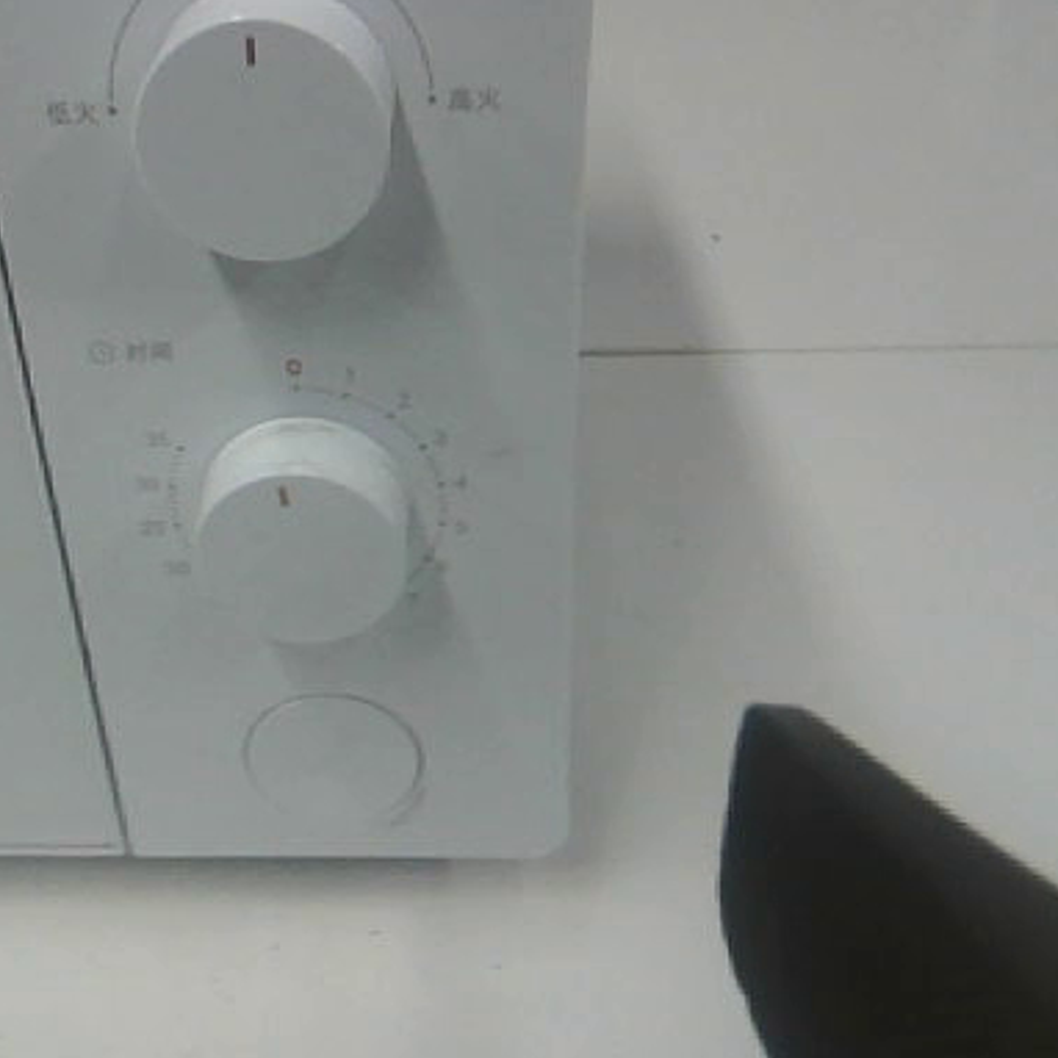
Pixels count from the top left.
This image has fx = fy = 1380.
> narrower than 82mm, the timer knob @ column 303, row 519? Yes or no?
yes
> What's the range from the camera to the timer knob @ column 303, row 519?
Somewhere near 226mm.
